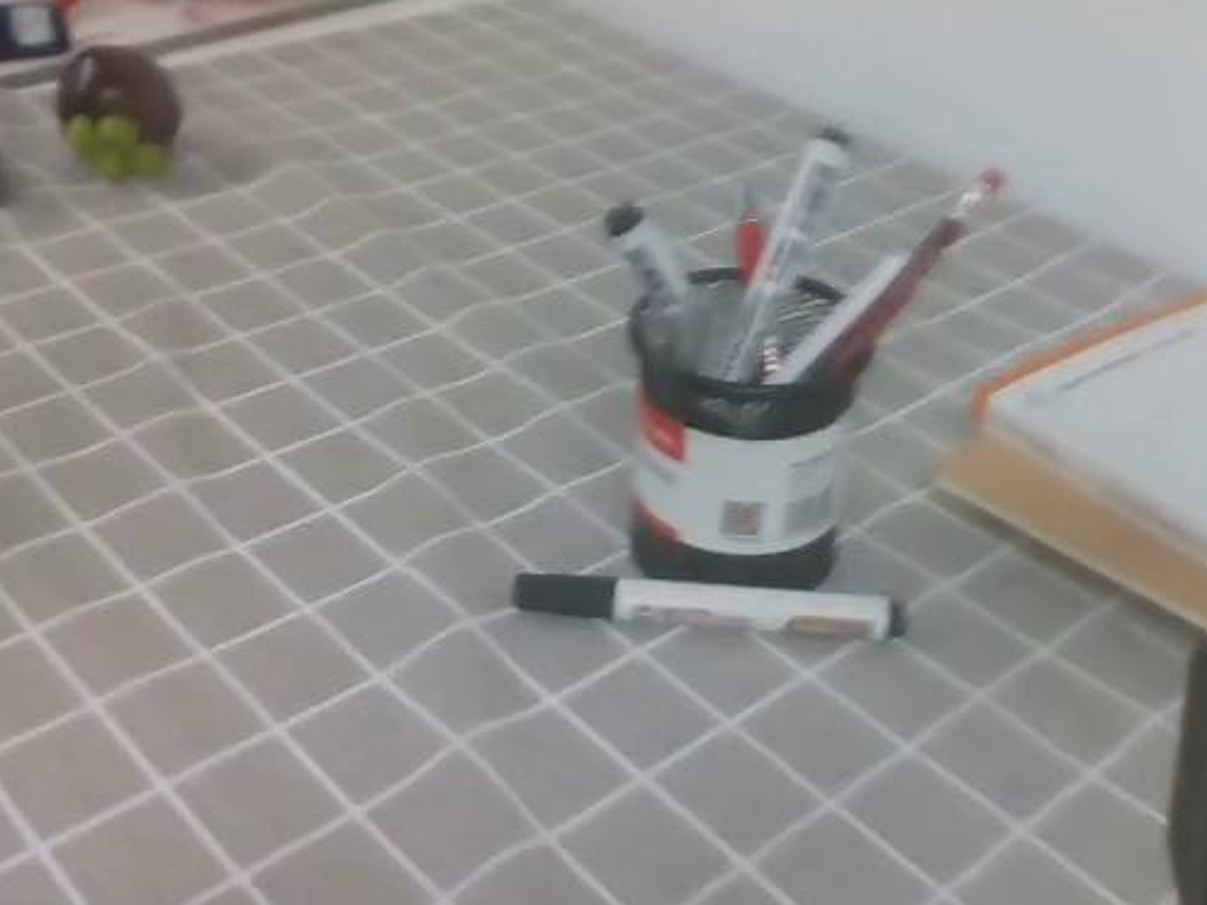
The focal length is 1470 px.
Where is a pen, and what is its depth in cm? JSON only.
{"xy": [709, 604], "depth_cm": 51.9}
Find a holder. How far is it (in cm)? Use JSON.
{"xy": [738, 461], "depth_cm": 50.0}
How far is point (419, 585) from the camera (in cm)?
53.1
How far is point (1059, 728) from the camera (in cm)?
49.3
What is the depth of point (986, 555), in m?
0.570
